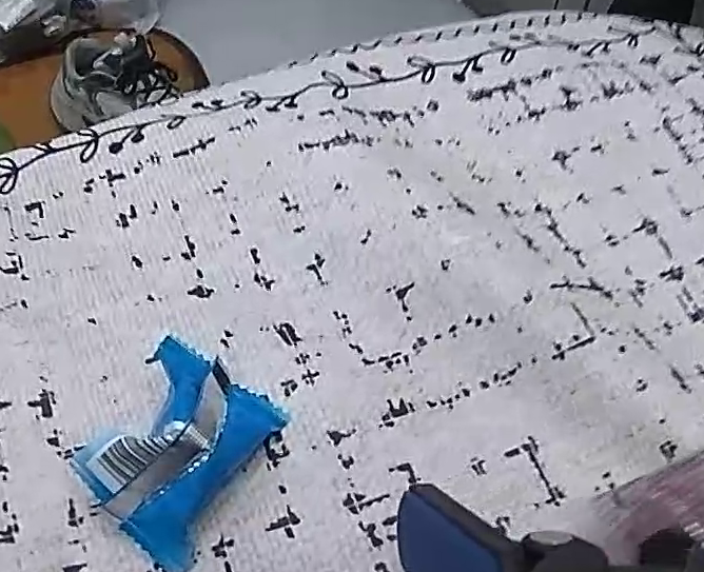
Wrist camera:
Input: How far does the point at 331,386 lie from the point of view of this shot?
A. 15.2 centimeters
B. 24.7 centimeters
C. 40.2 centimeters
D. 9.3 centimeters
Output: B
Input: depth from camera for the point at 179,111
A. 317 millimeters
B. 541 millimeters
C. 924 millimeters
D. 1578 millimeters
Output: A
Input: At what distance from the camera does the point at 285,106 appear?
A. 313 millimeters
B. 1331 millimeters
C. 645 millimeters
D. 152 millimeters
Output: A
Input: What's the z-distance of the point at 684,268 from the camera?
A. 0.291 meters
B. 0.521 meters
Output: A
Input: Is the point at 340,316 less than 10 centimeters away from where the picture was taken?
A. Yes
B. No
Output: B
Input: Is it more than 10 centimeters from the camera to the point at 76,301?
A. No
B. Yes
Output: B
